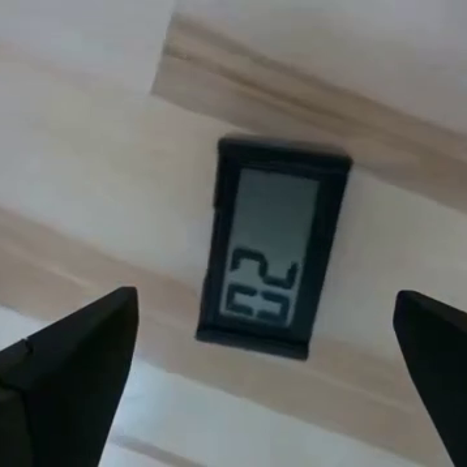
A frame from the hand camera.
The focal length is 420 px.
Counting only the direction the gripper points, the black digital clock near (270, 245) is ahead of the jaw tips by 0.020 meters.
